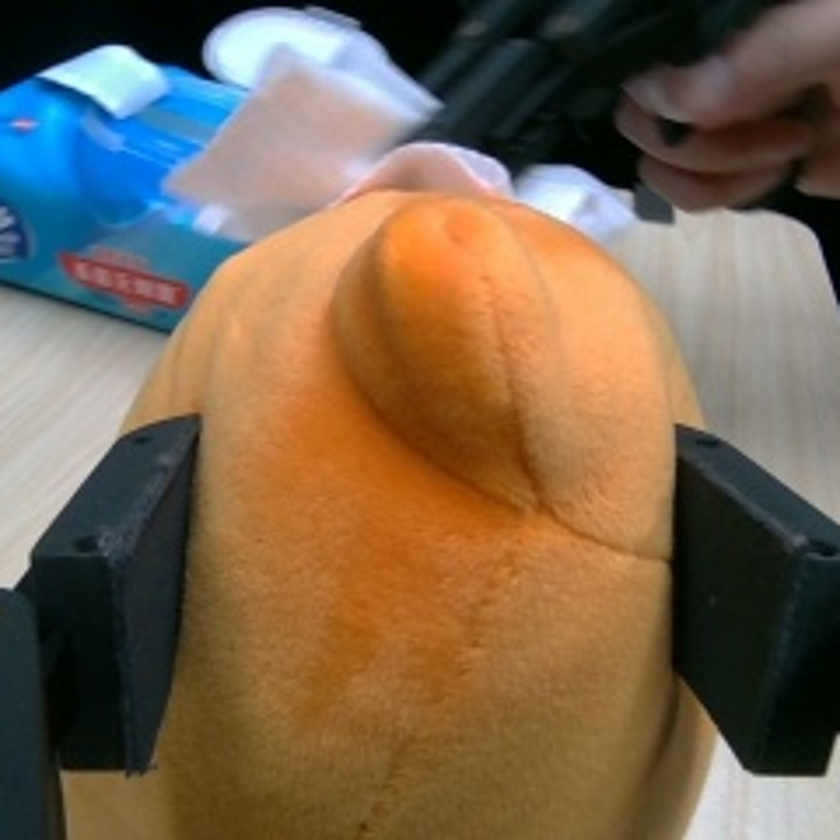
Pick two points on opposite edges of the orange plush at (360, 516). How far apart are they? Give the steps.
Real size ~ 5.2 cm
Endpoints: (192, 520), (668, 511)
Apparent size = sqrt((668 - 192)**2 + (520 - 511)**2) = 476 px
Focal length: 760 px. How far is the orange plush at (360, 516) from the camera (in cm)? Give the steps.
Depth = focal length * real size / apparent size = 760 * 5.2 / 476 = 8.3 cm
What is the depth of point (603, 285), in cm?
8.8
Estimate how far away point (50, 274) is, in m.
0.311
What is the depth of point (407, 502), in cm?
8.0
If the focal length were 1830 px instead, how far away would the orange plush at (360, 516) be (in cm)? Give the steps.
Depth = focal length * real size / apparent size = 1830 * 5.2 / 476 = 20.0 cm
